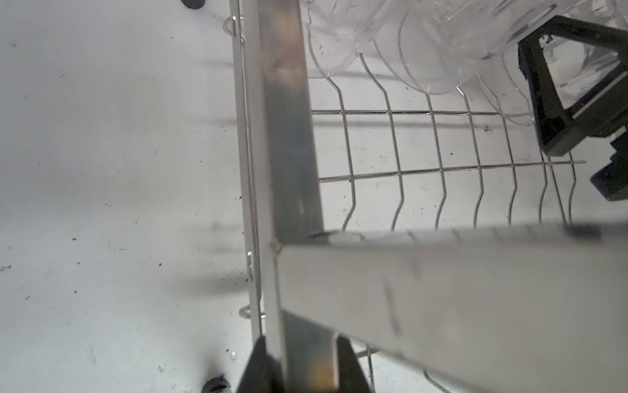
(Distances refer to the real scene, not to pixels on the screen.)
Quick check: how far is the point at x=2, y=248 from the point at x=209, y=225?
=> It's about 9.9 cm.
distance from camera to the point at x=209, y=225?
=> It's 21.6 cm away.
Give me the range from the camera to the point at x=603, y=191.
=> The point at x=603, y=191 sits about 18.9 cm away.
Give me the depth of the point at x=2, y=248.
=> Approximately 17.4 cm.
the point at x=188, y=123 or the point at x=539, y=9 nearer to camera
=> The point at x=539, y=9 is closer to the camera.
ok so the point at x=272, y=259 and the point at x=602, y=102, which one is further away from the camera in this shot
=> The point at x=602, y=102 is the more distant one.
